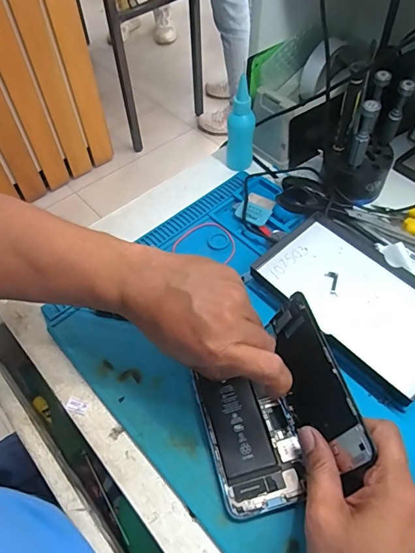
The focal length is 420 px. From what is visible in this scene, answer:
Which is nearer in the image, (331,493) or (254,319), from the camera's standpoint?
(331,493)

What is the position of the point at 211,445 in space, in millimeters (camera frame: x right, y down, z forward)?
(4, 143, 354)

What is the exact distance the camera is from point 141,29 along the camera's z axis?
230.0cm

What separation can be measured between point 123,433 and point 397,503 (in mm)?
220

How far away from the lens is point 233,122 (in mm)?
514

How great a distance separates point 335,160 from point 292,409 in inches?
11.54

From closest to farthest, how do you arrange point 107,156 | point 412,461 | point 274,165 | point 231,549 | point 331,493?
point 331,493, point 231,549, point 412,461, point 274,165, point 107,156

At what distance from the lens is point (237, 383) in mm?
382

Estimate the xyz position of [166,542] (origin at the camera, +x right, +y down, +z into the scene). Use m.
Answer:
(-0.032, 0.203, 0.320)

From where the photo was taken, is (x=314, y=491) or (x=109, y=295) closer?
(x=314, y=491)

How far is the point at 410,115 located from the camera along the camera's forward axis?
0.578m

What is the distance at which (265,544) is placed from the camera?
1.031ft

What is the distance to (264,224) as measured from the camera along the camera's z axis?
0.495m

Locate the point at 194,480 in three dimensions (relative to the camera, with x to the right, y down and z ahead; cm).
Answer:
(-1.0, 16.7, 34.2)

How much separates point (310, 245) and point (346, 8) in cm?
35.9

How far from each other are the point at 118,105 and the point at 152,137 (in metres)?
0.296

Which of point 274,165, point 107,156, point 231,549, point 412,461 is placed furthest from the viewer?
point 107,156

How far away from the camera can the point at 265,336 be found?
335mm

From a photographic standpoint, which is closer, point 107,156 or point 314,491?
point 314,491

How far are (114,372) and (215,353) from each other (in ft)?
0.461

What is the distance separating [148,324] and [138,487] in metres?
0.136

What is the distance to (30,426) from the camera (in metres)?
0.397

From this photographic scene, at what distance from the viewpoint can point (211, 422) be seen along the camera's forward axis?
1.196ft
